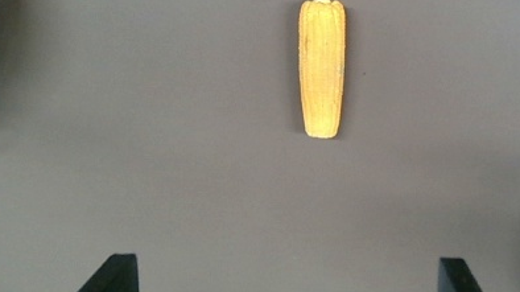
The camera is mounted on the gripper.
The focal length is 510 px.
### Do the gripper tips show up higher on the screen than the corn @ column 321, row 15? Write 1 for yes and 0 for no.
0

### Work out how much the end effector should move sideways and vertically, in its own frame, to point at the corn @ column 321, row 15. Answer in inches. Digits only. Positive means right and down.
[0.3, -3.5]

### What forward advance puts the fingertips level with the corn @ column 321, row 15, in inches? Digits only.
15.6

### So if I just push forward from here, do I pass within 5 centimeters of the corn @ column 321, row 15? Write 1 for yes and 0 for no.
0

